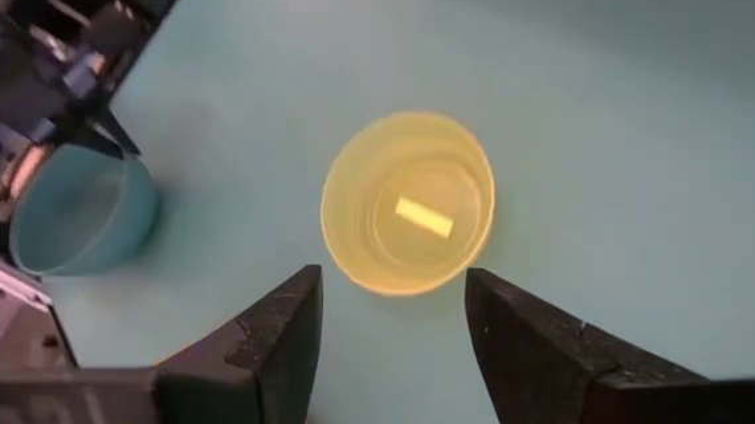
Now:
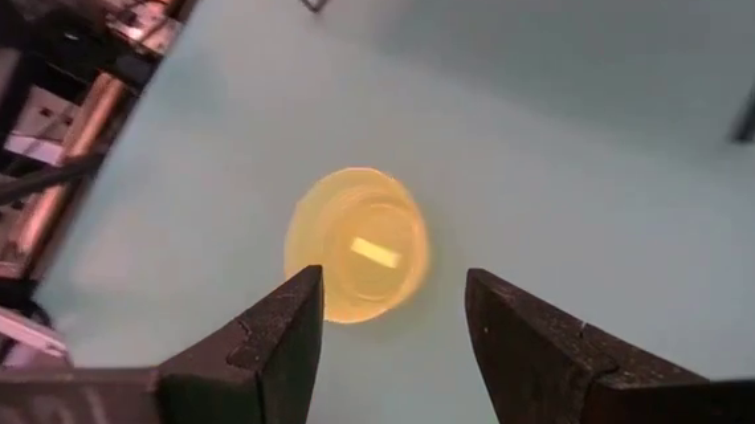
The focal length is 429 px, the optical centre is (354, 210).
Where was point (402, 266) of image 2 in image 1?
[457, 237]
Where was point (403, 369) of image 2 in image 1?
[451, 354]
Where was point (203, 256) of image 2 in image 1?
[215, 211]
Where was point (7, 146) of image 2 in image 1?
hidden
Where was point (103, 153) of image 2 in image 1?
[111, 91]
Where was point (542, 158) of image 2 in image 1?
[641, 119]
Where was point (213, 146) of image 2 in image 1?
[234, 91]
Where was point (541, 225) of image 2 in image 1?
[636, 198]
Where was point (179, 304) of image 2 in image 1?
[184, 262]
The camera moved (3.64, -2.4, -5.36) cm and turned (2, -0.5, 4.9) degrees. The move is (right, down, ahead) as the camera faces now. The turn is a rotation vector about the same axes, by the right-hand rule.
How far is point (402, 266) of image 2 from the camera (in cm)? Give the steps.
Same point in image 1: (457, 237)
Lens distortion: small
Without the rotation = (457, 237) rotated by (-2, 0.5, -4.9) degrees = (464, 243)
Disparity in x = 464 - 402 = 62 px
Pixels from centre = 464 - 354 = 110 px
Depth = (focal length · move right - pixels from centre · move ahead) / disparity = (429 · 3.64 - 110 · (-5.36)) / 62 = (1561.56 - (-589.6)) / 62 = 2151.16 / 62 = 34.7 cm
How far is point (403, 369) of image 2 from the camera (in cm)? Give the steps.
Same point in image 1: (451, 354)
Lens distortion: small
Without the rotation = (451, 354) rotated by (-2, 0.5, -4.9) degrees = (469, 362)
Disparity in x = 469 - 403 = 66 px
Pixels from centre = 469 - 354 = 115 px
Depth = (focal length · move right - pixels from centre · move ahead) / disparity = (429 · 3.64 - 115 · (-5.36)) / 66 = (1561.56 - (-616.4)) / 66 = 2177.96 / 66 = 33.0 cm
